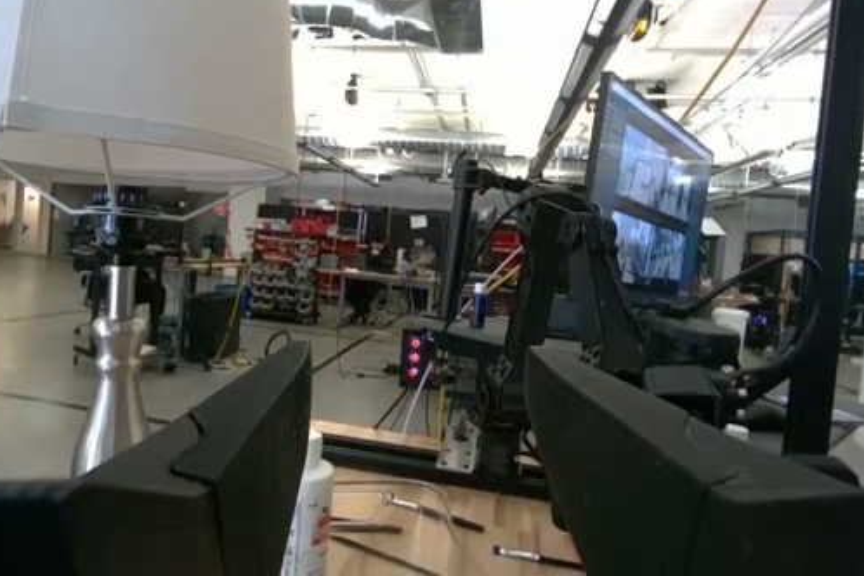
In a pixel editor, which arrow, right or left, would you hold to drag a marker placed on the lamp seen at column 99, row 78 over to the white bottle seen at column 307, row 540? right
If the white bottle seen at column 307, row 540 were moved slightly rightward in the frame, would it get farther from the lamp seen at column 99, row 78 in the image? yes
